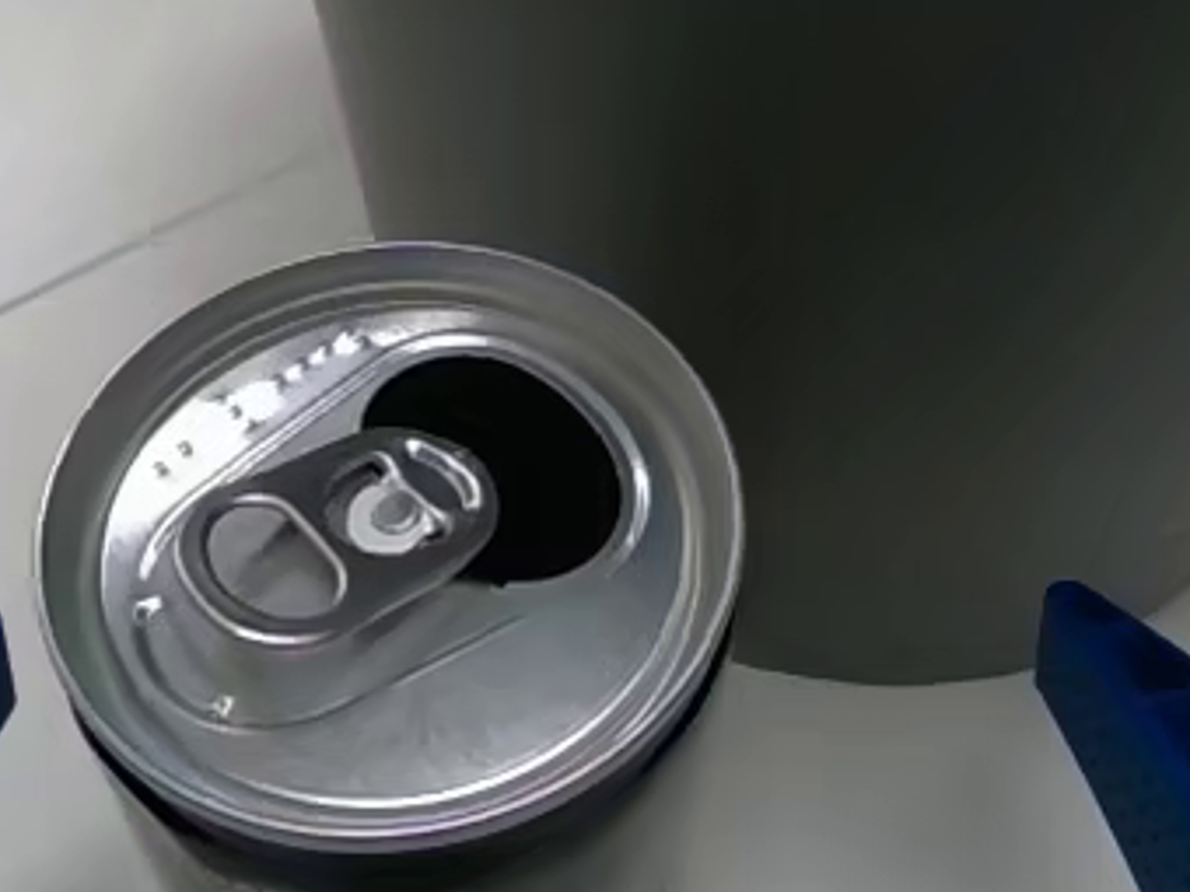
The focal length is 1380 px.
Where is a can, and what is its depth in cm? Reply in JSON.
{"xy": [404, 648], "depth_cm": 9.5}
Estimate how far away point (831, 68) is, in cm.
11.6
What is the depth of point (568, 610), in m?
0.098
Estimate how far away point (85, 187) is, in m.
0.279
